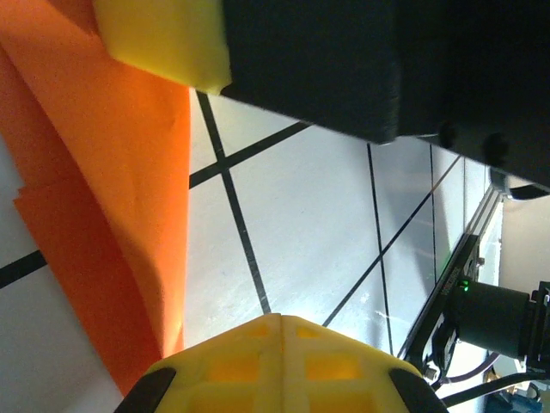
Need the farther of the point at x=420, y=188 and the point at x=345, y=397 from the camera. Probably the point at x=420, y=188.
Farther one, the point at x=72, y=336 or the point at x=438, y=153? The point at x=438, y=153 is the more distant one.
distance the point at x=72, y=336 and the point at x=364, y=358 7 centimeters or so.
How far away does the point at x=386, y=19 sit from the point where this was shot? 6 centimeters.
